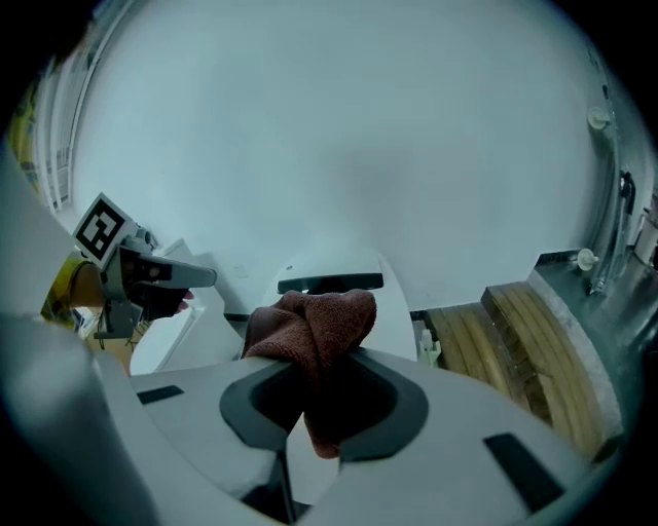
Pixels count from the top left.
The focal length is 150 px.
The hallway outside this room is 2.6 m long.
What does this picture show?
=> A wide-angle view of a gripper holding a brown cloth in front of a pale wall, with another device bearing a black-and-white square marker on the left.
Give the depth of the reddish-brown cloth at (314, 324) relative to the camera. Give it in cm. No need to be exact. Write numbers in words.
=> nine centimetres
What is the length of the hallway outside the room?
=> 2.6 m
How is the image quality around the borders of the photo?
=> The borders are dark and curved, with heavy wide-angle distortion.
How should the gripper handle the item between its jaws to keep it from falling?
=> Keep a firm, steady grip
